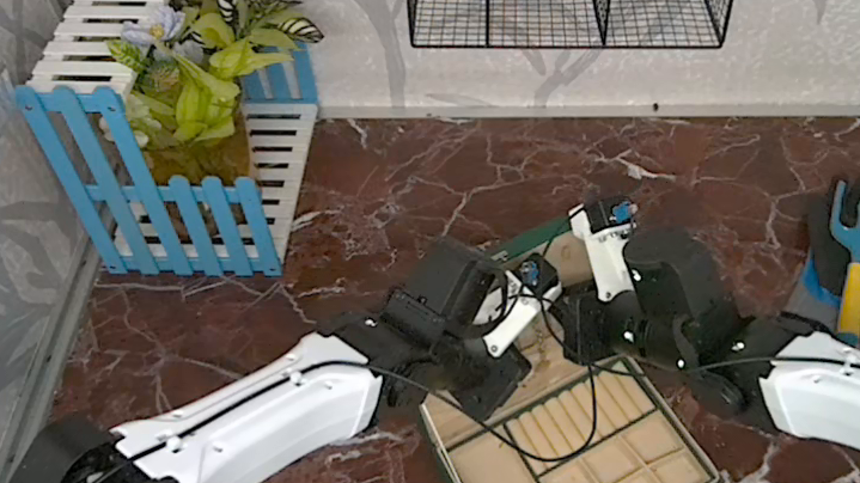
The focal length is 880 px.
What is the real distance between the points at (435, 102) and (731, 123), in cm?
41.8
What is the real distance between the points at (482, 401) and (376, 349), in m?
0.186
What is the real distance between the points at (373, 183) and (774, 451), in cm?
58.7
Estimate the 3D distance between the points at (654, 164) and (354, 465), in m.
0.547
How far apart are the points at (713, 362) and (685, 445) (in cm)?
24.7
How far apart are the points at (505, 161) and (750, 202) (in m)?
0.324
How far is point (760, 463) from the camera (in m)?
0.914
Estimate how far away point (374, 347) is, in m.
0.626
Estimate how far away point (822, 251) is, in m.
1.061
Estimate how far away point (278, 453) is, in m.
0.539
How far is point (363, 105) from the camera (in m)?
1.265
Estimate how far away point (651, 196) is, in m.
1.144
